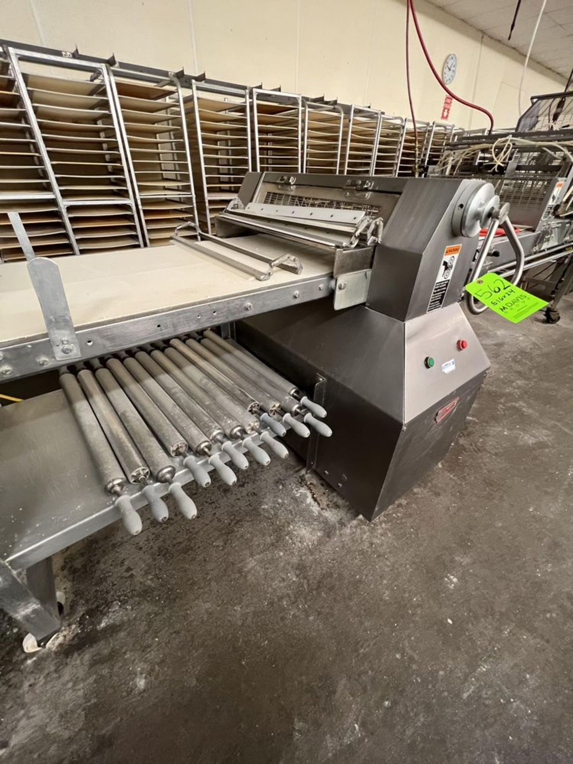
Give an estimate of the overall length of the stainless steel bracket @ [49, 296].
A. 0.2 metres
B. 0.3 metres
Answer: B.
